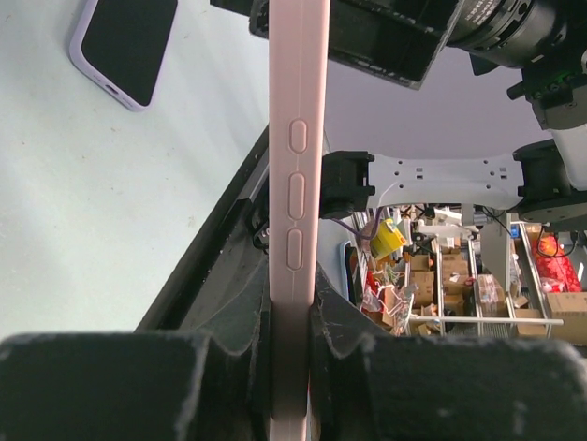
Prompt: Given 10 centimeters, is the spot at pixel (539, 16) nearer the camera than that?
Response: Nope

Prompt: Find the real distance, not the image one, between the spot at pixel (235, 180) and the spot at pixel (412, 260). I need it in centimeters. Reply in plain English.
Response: The direct distance between the spot at pixel (235, 180) and the spot at pixel (412, 260) works out to 412.5 centimeters.

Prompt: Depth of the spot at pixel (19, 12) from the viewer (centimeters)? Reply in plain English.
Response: The spot at pixel (19, 12) has a depth from the camera of 24.5 centimeters.

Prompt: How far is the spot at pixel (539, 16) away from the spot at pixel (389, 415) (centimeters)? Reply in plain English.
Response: Straight-line distance, the spot at pixel (539, 16) to the spot at pixel (389, 415): 26.7 centimeters.

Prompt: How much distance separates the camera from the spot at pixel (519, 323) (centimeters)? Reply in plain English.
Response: The camera depth at the spot at pixel (519, 323) is 391.6 centimeters.

